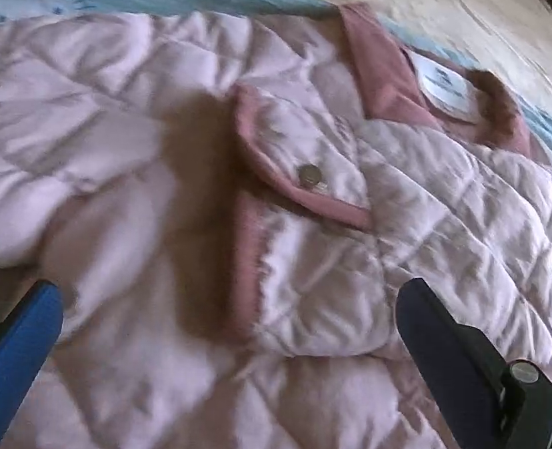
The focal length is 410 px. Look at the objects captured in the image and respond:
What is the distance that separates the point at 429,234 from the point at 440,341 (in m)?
0.14

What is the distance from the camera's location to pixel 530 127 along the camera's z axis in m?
0.45

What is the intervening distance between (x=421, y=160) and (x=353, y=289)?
0.11 meters

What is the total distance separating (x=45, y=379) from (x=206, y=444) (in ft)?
0.23

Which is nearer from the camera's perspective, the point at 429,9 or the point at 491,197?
the point at 491,197

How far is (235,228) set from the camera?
0.19m

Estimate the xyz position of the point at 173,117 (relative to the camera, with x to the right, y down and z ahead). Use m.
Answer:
(-0.059, -0.062, 0.226)

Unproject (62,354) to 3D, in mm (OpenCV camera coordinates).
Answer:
(-85, 56, 147)

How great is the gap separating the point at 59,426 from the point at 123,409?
0.090ft

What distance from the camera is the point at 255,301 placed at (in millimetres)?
175

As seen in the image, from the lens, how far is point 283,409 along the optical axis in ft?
0.56

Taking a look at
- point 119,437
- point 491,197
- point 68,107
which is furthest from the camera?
point 491,197

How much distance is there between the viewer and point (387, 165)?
0.791 feet

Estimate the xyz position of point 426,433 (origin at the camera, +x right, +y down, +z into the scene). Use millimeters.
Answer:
(81, 111, 187)

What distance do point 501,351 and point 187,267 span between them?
0.606ft

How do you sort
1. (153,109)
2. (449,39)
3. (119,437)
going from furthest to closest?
(449,39), (153,109), (119,437)

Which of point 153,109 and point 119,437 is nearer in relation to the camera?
point 119,437

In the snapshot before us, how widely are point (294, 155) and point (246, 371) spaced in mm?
110

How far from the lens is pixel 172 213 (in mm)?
200

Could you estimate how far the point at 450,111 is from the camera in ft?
1.18

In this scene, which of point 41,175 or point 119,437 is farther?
point 41,175

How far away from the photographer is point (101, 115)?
8.09 inches

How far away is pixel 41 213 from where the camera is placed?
0.17m
